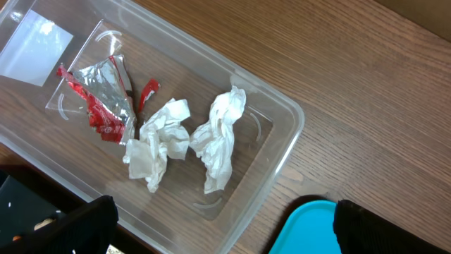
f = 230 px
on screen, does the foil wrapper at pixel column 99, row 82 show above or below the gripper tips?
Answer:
The foil wrapper at pixel column 99, row 82 appears above the gripper tips in the shot.
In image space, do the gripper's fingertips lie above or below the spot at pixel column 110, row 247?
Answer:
In the picture, the gripper's fingertips are above the spot at pixel column 110, row 247.
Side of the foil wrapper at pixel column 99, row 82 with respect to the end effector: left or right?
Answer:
Pretty sure it's left.
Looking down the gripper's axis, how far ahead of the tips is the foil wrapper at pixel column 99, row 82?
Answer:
About 9.3 inches, forward only.
